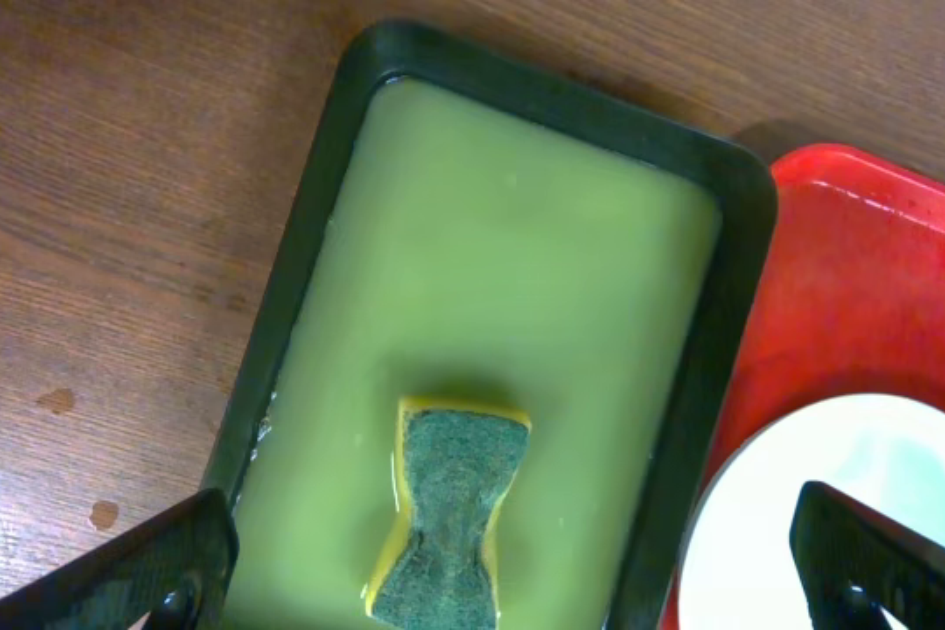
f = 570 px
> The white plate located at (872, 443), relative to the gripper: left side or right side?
It's right for the white plate located at (872, 443).
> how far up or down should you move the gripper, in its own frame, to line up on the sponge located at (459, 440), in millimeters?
The up/down move of the end effector in its own frame that lines it up with the sponge located at (459, 440) is 75 mm down.
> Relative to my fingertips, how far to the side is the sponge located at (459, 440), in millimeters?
About 23 mm to the left, I think.
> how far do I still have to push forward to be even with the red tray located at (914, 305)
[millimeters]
Roughly 200 mm.
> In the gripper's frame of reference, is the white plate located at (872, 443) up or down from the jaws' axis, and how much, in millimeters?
It's 114 mm down in the gripper's frame.
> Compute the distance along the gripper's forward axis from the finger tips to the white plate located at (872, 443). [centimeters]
16.0 cm in the pointing direction.
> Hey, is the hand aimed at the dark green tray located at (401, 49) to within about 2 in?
No.
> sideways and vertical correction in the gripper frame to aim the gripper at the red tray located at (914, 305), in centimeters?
It's 21.0 cm to the right and 5.4 cm down.
